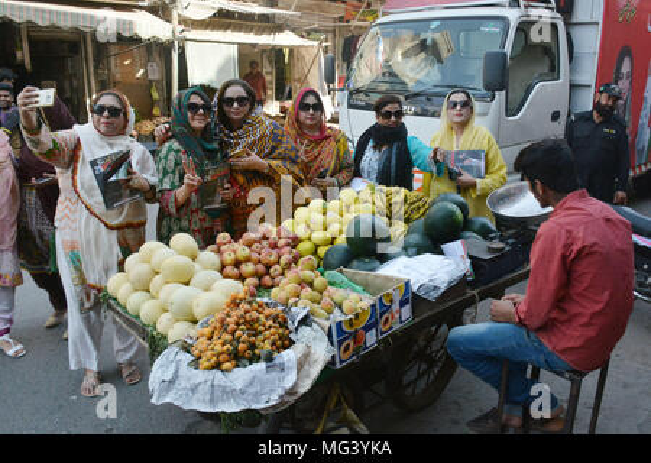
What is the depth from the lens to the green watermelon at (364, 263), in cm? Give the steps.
Opposite edges: (348, 264), (381, 264)
True span across the view ≈ 17.6 cm
Span in pixels = 381 - 348 = 33 px
Focal length ≈ 530 px
Depth = focal length × true span / span in pixels = 530 × 17.6 / 33 = 282.7 cm
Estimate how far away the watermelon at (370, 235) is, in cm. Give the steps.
Opposite edges: (345, 234), (390, 234)
True span across the view ≈ 24.2 cm
Span in pixels = 390 - 345 = 45 px
Depth = focal length × true span / span in pixels = 530 × 24.2 / 45 = 285.0 cm
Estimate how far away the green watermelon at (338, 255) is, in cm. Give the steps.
Opposite edges: (323, 257), (354, 257)
True span across the view ≈ 17.1 cm
Span in pixels = 354 - 323 = 31 px
Depth = focal length × true span / span in pixels = 530 × 17.1 / 31 = 292.4 cm
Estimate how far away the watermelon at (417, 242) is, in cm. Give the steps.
Opposite edges: (402, 247), (435, 247)
True span across the view ≈ 18.5 cm
Span in pixels = 435 - 402 = 33 px
Depth = focal length × true span / span in pixels = 530 × 18.5 / 33 = 297.1 cm
